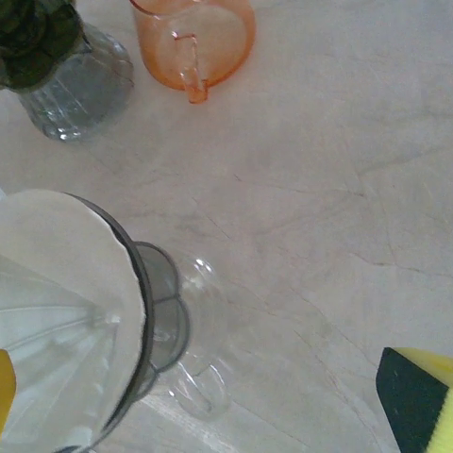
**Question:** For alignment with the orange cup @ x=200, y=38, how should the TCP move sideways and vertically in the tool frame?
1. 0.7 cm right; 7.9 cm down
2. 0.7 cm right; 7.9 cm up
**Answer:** 2

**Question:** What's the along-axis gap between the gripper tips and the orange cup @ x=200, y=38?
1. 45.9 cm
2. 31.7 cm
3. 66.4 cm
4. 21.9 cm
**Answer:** 2

